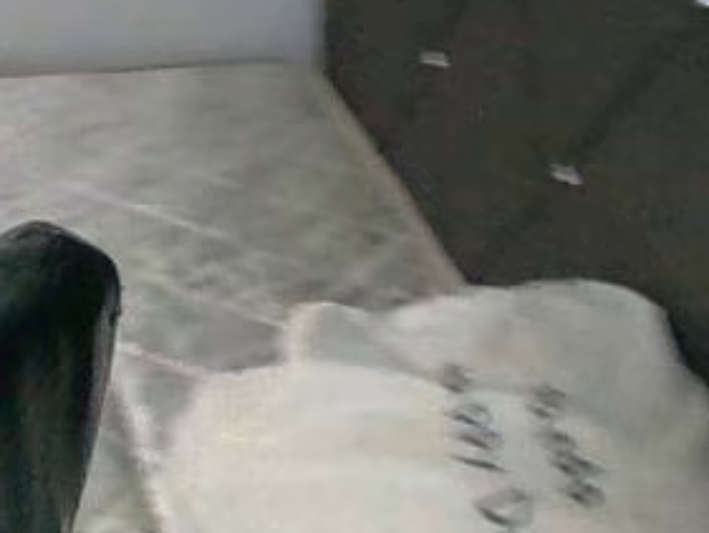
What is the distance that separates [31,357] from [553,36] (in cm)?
71.3

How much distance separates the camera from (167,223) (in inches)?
40.08

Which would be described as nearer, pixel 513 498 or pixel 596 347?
pixel 513 498

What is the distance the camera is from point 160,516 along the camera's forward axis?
0.697 meters

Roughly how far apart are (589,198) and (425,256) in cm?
28.3

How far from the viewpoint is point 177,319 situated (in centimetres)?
88.6

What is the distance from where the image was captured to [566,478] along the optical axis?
49.6 centimetres

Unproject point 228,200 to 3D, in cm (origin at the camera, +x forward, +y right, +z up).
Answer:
(105.8, -12.9, 6.8)

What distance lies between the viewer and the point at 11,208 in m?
1.025

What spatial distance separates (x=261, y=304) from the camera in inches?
35.80

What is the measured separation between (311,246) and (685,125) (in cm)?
45.7

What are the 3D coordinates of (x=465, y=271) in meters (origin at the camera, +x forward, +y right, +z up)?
(0.946, 0.102, -0.004)

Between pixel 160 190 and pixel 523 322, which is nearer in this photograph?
pixel 523 322

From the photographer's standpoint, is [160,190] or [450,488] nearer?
[450,488]

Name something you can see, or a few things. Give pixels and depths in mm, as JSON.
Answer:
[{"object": "cloth", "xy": [528, 496], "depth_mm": 487}]

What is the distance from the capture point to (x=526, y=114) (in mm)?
801

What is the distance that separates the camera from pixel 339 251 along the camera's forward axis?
986 millimetres
